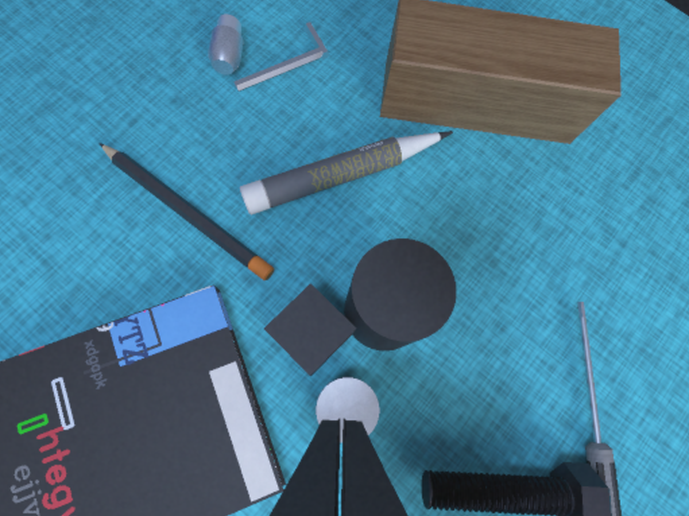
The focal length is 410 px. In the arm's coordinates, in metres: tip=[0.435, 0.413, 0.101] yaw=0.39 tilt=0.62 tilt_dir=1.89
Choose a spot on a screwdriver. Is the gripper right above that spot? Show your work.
Screwdriver: at (602, 453)
Spot straight below the gripper: (333, 410)
Gap right in the image ≈ 0.155 m
Gap up in the image ≈ -0.023 m
Image right, in the arm's axes = (cos(yaw), sin(yaw)) = (cos(0.39), sin(0.39)) = (0.925, 0.380)
Image up, in the arm's axes = (-sin(yaw), cos(yaw)) = (-0.380, 0.925)
Move = gap right × image right + gap up × image up = 0.155 × (0.925, 0.380) + (-0.023) × (-0.380, 0.925) = (0.152, 0.038) m
New position = tip + move = (0.435, 0.413) + (0.152, 0.038) = (0.587, 0.451) m
Distance to move = √(0.152² + 0.038²) = 0.157 m
Lined up (within 0.02 m)? 0.157 ≥ 0.02, so no
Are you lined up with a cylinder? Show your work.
Cylinder: at (348, 403)
Spot straight below the gripper: (333, 410)
Gap right in the image ≈ 0.008 m
Gap up in the image ≈ 0.003 m
Image right, in the arm's axes = (cos(yaw), sin(yaw)) = (cos(0.39), sin(0.39)) = (0.925, 0.380)
Image up, in the arm's axes = (-sin(yaw), cos(yaw)) = (-0.380, 0.925)
Move = gap right × image right + gap up × image up = 0.008 × (0.925, 0.380) + 0.003 × (-0.380, 0.925) = (0.006, 0.006) m
New position = tip + move = (0.435, 0.413) + (0.006, 0.006) = (0.441, 0.419) m
Distance to move = √(0.006² + 0.006²) = 0.008 m
Lined up (within 0.02 m)? 0.008 < 0.02, so yes
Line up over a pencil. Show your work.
Pencil: at (190, 213)
Spot straight below the gripper: (333, 410)
Gap right in the image ≈ -0.092 m
Gap up in the image ≈ 0.116 m
Image right, in the arm's axes = (cos(yaw), sin(yaw)) = (cos(0.39), sin(0.39)) = (0.925, 0.380)
Image up, in the arm's axes = (-sin(yaw), cos(yaw)) = (-0.380, 0.925)
Move = gap right × image right + gap up × image up = -0.092 × (0.925, 0.380) + 0.116 × (-0.380, 0.925) = (-0.129, 0.072) m
New position = tip + move = (0.435, 0.413) + (-0.129, 0.072) = (0.306, 0.485) m
Distance to move = √((-0.129)² + 0.072²) = 0.148 m
Already lined up (within 0.02 m)? 0.148 ≥ 0.02, so no
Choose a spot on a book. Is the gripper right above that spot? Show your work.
Book: at (84, 454)
Spot straight below the gripper: (333, 410)
Gap right in the image ≈ -0.132 m
Gap up in the image ≈ -0.026 m
Image right, in the arm's axes = (cos(yaw), sin(yaw)) = (cos(0.39), sin(0.39)) = (0.925, 0.380)
Image up, in the arm's axes = (-sin(yaw), cos(yaw)) = (-0.380, 0.925)
Move = gap right × image right + gap up × image up = -0.132 × (0.925, 0.380) + (-0.026) × (-0.380, 0.925) = (-0.112, -0.074) m
New position = tip + move = (0.435, 0.413) + (-0.112, -0.074) = (0.323, 0.339) m
Distance to move = √((-0.112)² + (-0.074)²) = 0.134 m
Lined up (within 0.02 m)? 0.134 ≥ 0.02, so no
